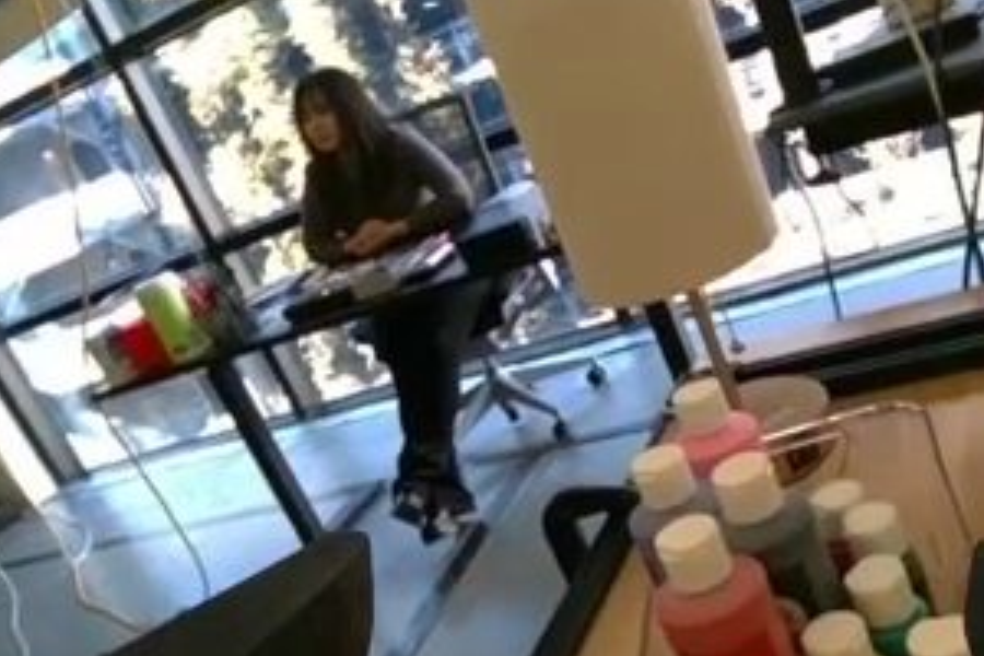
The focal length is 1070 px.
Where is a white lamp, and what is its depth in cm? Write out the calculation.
Location: (592, 14)
Edges: (554, 206), (743, 131)
Size in the image = sqrt((743 - 554)**2 + (206 - 131)**2) = 203 px
True size ~ 14.0 cm
Depth = focal length * true size / size in the image = 1070 * 14.0 / 203 = 73.8 cm
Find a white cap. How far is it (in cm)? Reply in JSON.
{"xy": [742, 480], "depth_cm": 46.9}
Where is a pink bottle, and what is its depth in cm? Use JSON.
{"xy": [713, 605], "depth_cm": 43.7}
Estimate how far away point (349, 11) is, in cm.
364.9
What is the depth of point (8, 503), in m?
4.693
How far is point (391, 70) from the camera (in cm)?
369.4
